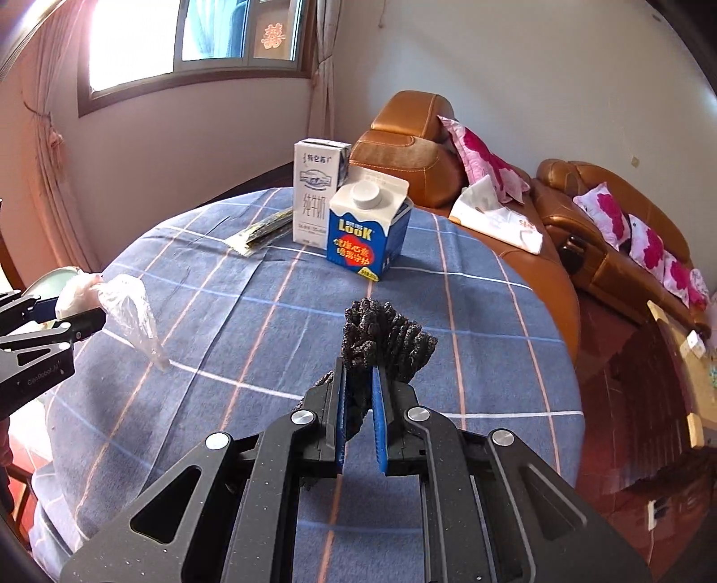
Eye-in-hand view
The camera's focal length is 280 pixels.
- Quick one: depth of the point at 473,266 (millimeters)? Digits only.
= 340
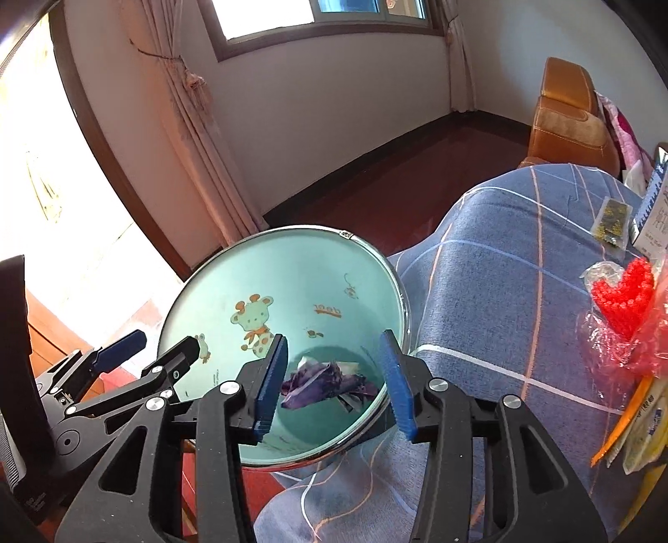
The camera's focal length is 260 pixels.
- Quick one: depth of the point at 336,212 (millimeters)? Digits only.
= 1267
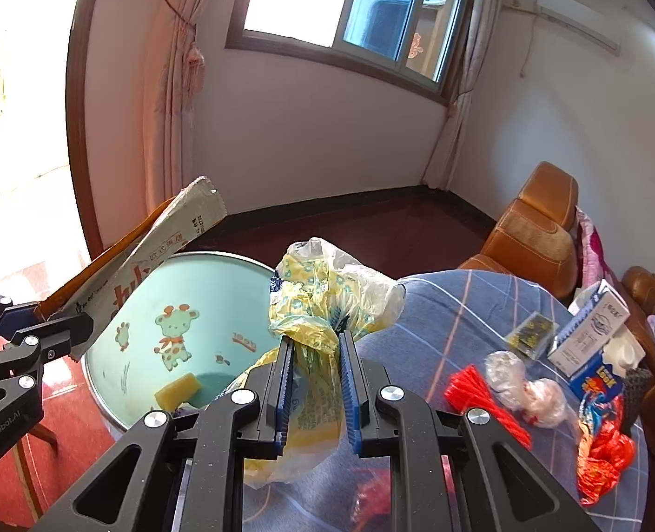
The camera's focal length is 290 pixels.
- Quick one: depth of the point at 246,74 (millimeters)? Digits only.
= 884
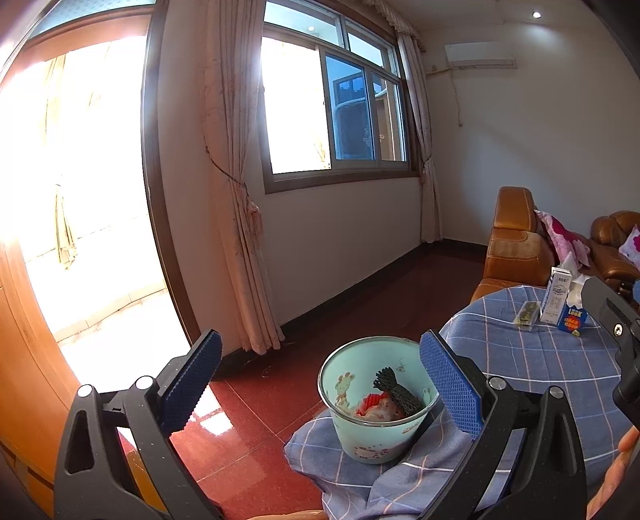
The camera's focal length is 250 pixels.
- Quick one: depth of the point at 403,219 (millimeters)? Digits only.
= 2225
